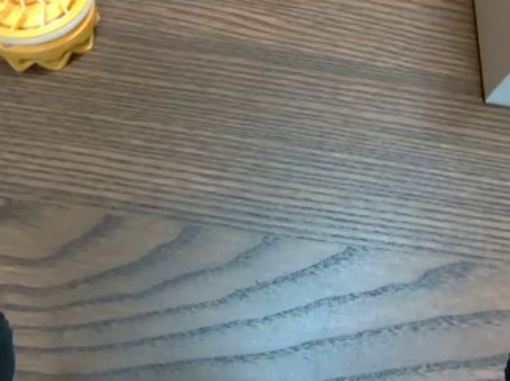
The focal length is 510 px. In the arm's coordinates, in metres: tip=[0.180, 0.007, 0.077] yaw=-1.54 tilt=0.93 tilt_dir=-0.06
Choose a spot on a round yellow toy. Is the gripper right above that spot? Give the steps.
Round yellow toy: pixel (30, 8)
Going straight down, the gripper lands at: (228, 373)
Offset right in the picture ≈ -0.086 m
Offset up in the picture ≈ 0.131 m
Picture right, in the arm's axes = (cos(yaw), sin(yaw)) = (cos(-1.54), sin(-1.54)) = (0.031, -1.000)
Picture up, in the arm's axes = (-sin(yaw), cos(yaw)) = (1.000, 0.031)
Move = offset right * picture right + offset up * picture up = -0.086 * (0.031, -1.000) + 0.131 * (1.000, 0.031) = (0.128, 0.090) m
Target = tip + move = (0.180, 0.007) + (0.128, 0.090) = (0.308, 0.097) m
Distance to move = sqrt(0.128^2 + 0.090^2) = 0.156 m
Lined up (within 0.02 m)? 0.156 >= 0.02, so no
